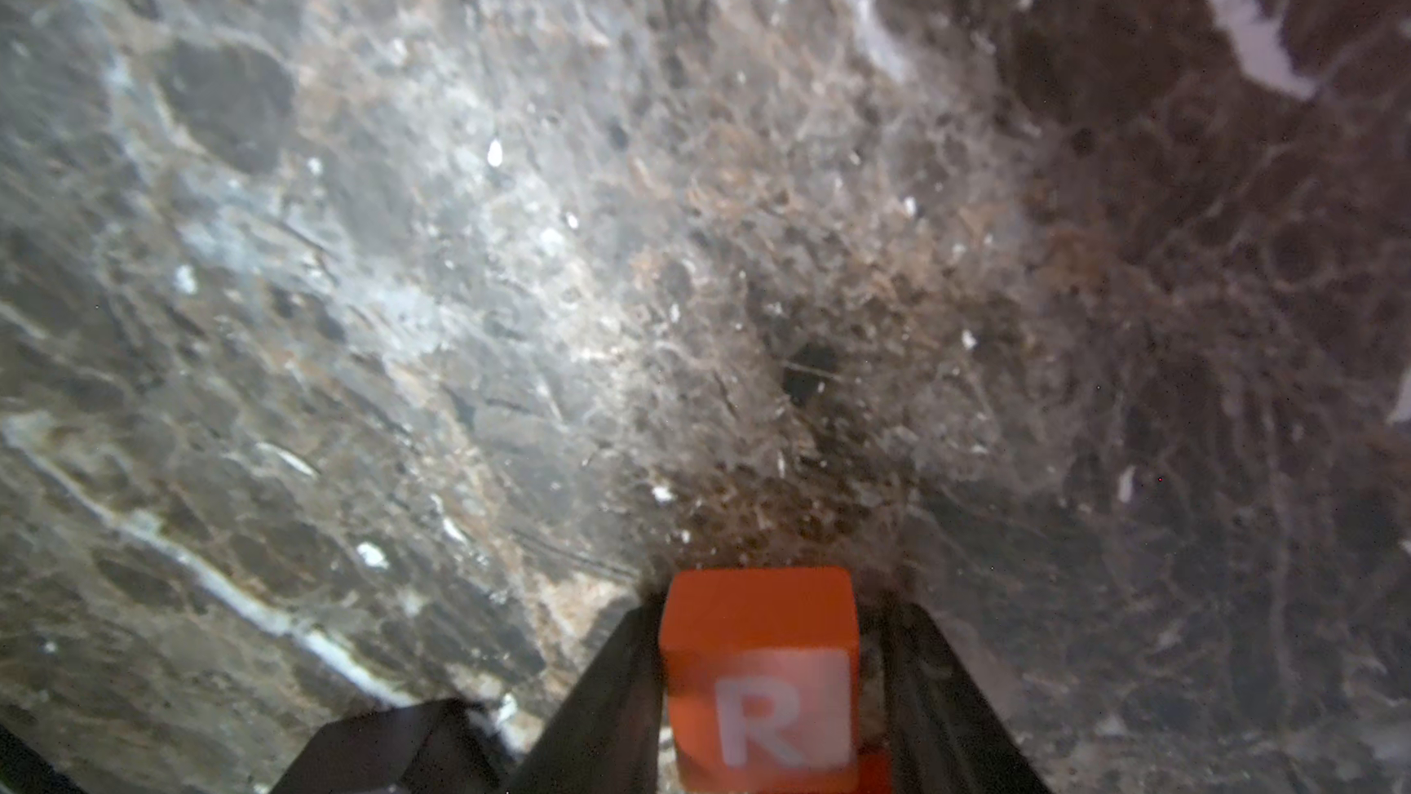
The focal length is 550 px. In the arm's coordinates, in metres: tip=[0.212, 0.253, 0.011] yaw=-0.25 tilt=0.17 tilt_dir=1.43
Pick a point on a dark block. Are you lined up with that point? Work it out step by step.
Dark block: pixel (405, 754)
Spot straight below the gripper: (768, 637)
Gap right in the image ~ -0.062 m
Gap up in the image ~ -0.019 m
Image right, in the arm's axes = (cos(yaw), sin(yaw)) = (cos(-0.25), sin(-0.25)) = (0.969, -0.247)
Image up, in the arm's axes = (-sin(yaw), cos(yaw)) = (0.247, 0.969)
Move = gap right * image right + gap up * image up = -0.062 * (0.969, -0.247) + (-0.019) * (0.247, 0.969) = (-0.065, -0.003) m
Target = tip + move = (0.212, 0.253) + (-0.065, -0.003) = (0.147, 0.250) m
Length of the move = sqrt((-0.065)**2 + (-0.003)**2) = 0.065 m
Lined up (within 0.02 m)? 0.065 >= 0.02, so no
